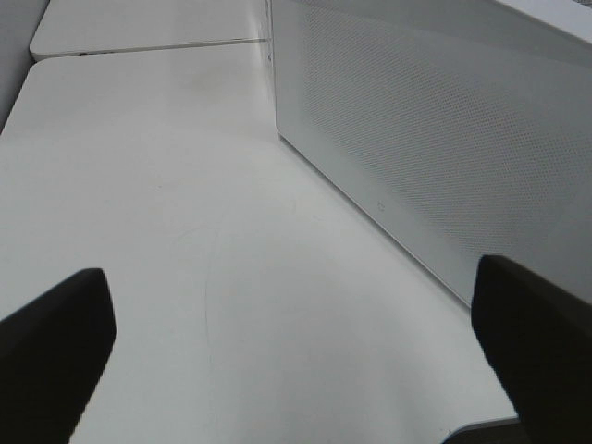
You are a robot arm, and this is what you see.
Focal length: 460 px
Q: What's the camera depth reading for the point at x=100, y=244? Use metres. Reply in plain English.
A: Roughly 0.450 meters from the viewpoint.
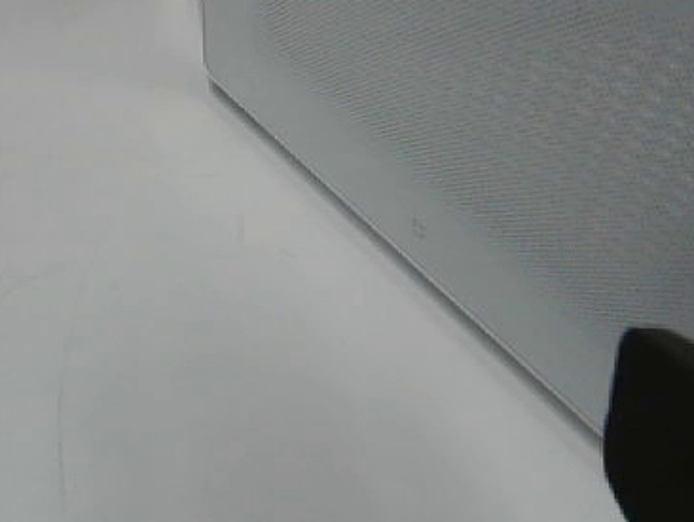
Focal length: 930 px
Q: What's the camera depth reading for the point at x=69, y=143? Use metres. Reply in plain English.
A: Roughly 0.507 meters from the viewpoint.
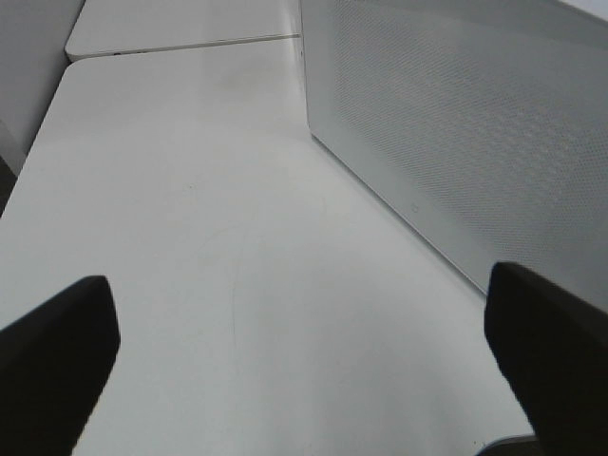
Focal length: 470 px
Q: What's the camera depth reading for the point at x=106, y=201? Use metres. Reply in plain English.
A: Roughly 0.509 meters from the viewpoint.
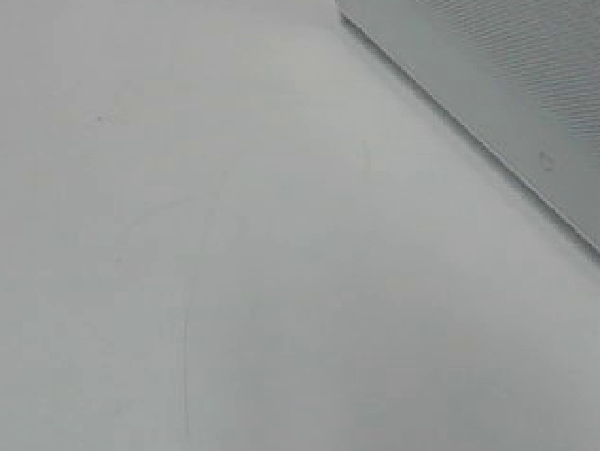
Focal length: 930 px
Q: What's the camera depth reading for the point at x=260, y=434? Use metres. Reply in plain English.
A: Roughly 0.391 meters from the viewpoint.
